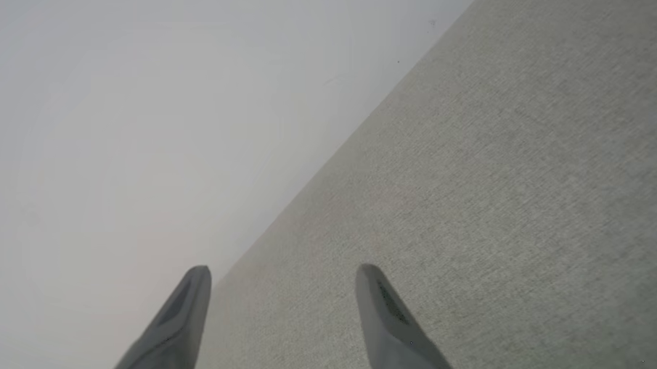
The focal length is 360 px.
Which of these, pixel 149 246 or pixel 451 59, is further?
pixel 149 246

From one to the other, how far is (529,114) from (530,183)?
0.050 metres

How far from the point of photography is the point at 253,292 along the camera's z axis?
15.24 inches

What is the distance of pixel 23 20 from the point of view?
0.466m

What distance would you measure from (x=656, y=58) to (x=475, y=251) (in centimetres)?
12.1

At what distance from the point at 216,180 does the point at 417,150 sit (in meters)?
0.422

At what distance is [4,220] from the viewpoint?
1.962ft

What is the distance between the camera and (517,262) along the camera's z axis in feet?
0.605

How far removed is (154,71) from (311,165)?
29.0 cm

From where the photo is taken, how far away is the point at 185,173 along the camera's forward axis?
60.8 cm

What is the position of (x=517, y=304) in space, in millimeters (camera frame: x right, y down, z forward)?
(86, 55, 174)

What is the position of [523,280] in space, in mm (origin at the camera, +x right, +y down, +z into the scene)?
(90, 45, 178)

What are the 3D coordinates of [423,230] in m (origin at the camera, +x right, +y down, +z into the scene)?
(0.060, 0.030, 0.239)

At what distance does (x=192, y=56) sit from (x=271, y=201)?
0.275 meters

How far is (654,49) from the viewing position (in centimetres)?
19.2

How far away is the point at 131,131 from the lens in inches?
22.12

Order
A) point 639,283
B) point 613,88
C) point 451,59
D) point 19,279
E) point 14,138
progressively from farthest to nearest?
point 19,279
point 14,138
point 451,59
point 613,88
point 639,283

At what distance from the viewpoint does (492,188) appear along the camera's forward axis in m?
0.218

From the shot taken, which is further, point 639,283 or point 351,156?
point 351,156

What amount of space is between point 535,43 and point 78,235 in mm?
747

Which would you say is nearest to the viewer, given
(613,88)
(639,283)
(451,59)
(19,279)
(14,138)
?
(639,283)

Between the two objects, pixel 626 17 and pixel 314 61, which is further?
pixel 314 61

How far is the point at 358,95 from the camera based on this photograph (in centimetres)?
58.7
